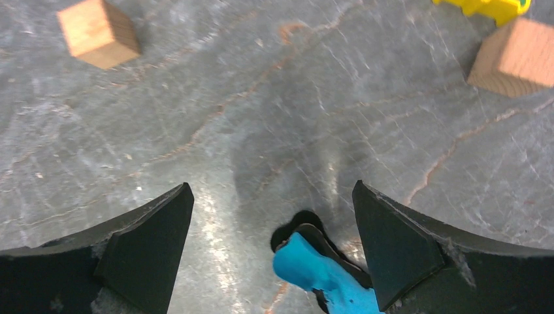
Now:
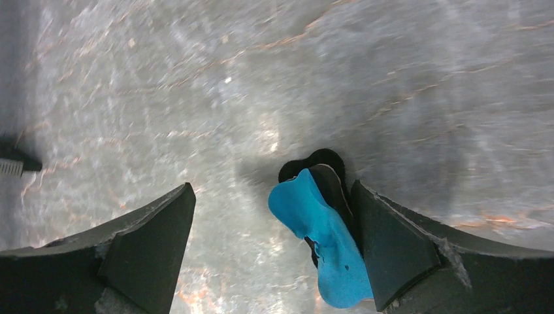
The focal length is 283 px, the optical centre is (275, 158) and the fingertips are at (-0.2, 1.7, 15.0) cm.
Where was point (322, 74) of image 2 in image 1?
[212, 168]
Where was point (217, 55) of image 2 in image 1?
[124, 171]
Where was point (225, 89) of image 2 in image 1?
[138, 196]
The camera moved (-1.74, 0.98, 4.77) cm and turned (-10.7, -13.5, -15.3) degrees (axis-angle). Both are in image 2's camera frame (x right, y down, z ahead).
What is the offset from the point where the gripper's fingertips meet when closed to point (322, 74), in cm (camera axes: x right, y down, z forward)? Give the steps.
In image 1: (212, 168)
Lens distortion: small
Corrected for the turn = (212, 168) rotated by (10.7, 13.5, 15.3) degrees = (285, 108)
Disparity in x = 285 - 322 = -37 px
Pixels from centre = 285 - 275 = 10 px
Depth = (focal length × move right - pixels from centre × move ahead) / disparity = (283 × (-1.74) - 10 × 4.77) / (-37) = (-492.42 - 47.7) / (-37) = -540.12 / (-37) = 14.6 cm
Right of the camera = (x - centre x) × depth / focal length = (322 - 275) × 14.6 / 283 = 2.4 cm
Down from the camera = (y - centre y) × depth / focal length = (74 - 158) × 14.6 / 283 = -4.3 cm
From the fingertips = (right, down, depth) - fingertips = (2.4, -4.3, 14.6) - (-0.2, 1.7, 15.0) = (2.6, -6.0, -0.4) cm
Between the fingers? no
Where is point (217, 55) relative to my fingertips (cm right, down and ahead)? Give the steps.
In image 1: (124, 171)
Lens distortion: small
Corrected for the turn = (124, 171) rotated by (10.7, 13.5, 15.3) degrees = (207, 90)
Disparity in y = 90 - 55 = 35 px
Pixels from centre = 90 - 158 = -68 px
Depth = (focal length × move down - pixels from centre × move ahead) / disparity = (283 × 0.98 - (-68) × 4.77) / 35 = (277.34 - (-324.36)) / 35 = 601.7 / 35 = 17.2 cm
Right of the camera = (x - centre x) × depth / focal length = (217 - 275) × 17.2 / 283 = -3.5 cm
Down from the camera = (y - centre y) × depth / focal length = (55 - 158) × 17.2 / 283 = -6.3 cm
From the fingertips = (right, down, depth) - fingertips = (-3.5, -6.3, 17.2) - (-0.2, 1.7, 15.0) = (-3.3, -8.0, 2.2) cm
Between the fingers? no
